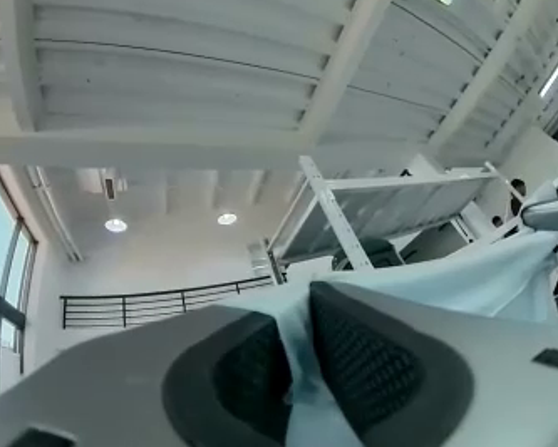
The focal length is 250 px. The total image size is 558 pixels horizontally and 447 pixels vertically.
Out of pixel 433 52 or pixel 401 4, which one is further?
pixel 433 52

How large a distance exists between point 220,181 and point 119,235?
3088 mm

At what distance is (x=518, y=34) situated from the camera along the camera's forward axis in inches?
56.43

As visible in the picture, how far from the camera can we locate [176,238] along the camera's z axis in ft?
22.572

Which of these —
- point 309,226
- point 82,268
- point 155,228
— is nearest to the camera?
point 309,226

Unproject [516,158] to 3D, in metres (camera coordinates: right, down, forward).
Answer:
(4.903, -1.040, 3.848)

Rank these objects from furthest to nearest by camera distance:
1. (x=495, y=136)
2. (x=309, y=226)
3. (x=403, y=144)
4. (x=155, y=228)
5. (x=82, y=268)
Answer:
(x=155, y=228), (x=82, y=268), (x=495, y=136), (x=403, y=144), (x=309, y=226)

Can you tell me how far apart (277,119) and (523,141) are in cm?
533.9

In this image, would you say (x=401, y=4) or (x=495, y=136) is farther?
(x=495, y=136)

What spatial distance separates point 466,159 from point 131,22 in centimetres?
467.6

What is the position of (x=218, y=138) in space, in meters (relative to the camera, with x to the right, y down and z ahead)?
(-0.420, -0.565, 1.639)

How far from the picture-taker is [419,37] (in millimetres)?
1478

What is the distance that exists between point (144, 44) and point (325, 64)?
47.34 inches

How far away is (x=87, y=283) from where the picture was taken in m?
5.618

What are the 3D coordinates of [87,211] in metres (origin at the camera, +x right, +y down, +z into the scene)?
(-4.528, -0.046, 5.441)

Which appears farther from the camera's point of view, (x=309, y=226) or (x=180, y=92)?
(x=180, y=92)

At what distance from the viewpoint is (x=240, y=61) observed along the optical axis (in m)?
1.358

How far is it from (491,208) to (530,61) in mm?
3179

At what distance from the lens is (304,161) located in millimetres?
968

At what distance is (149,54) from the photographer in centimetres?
116.1

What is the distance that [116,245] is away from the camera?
246.64 inches

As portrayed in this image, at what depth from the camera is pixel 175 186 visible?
602.6cm

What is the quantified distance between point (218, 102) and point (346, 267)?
4.398 feet
